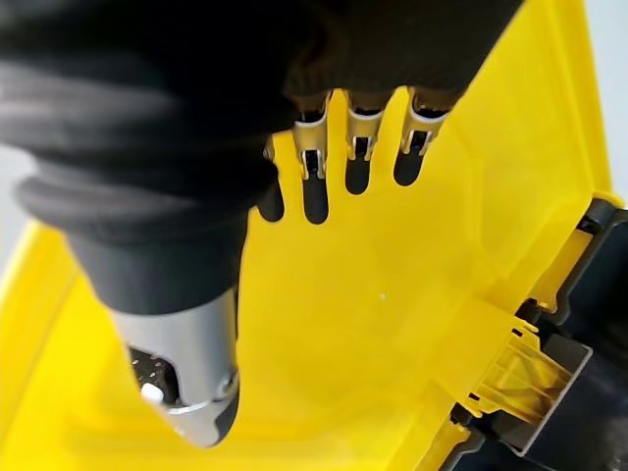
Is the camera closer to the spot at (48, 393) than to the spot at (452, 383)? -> yes
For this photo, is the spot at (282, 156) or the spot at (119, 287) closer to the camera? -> spot at (119, 287)
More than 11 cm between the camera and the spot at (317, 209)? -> yes
